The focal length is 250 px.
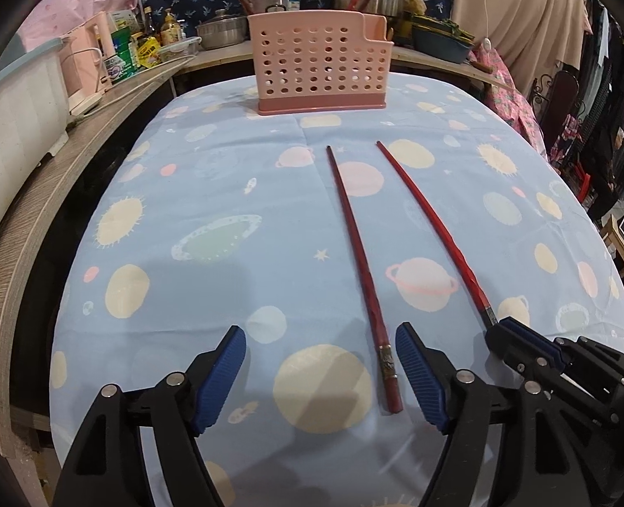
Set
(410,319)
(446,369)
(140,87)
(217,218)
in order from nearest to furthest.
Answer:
(446,369) < (410,319) < (217,218) < (140,87)

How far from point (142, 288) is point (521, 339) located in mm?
257

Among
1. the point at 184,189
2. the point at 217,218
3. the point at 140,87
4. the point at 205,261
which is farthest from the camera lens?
the point at 140,87

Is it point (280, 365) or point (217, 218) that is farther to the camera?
point (217, 218)

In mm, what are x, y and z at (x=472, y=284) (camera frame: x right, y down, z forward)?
(115, 22, 156)

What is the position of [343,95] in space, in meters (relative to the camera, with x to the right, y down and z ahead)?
(0.041, -0.216, 0.295)

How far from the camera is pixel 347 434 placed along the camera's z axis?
0.359 feet

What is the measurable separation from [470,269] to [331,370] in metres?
0.125

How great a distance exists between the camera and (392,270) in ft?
0.545

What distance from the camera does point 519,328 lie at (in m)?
0.112

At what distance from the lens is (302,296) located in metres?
0.157

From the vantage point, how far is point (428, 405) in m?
0.070

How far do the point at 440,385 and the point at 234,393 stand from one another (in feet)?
0.357

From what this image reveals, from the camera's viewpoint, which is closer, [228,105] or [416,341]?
[416,341]

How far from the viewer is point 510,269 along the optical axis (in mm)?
163

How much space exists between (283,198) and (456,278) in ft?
0.490

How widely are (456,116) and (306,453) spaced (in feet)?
1.533

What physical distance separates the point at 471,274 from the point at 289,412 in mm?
154

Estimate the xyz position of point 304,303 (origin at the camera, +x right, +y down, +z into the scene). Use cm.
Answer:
(-0.5, 3.1, 15.5)

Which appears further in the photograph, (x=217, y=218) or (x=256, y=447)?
(x=217, y=218)

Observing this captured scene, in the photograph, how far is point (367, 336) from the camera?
14.1 cm

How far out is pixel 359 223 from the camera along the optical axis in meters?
0.189

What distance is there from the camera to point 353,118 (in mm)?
289
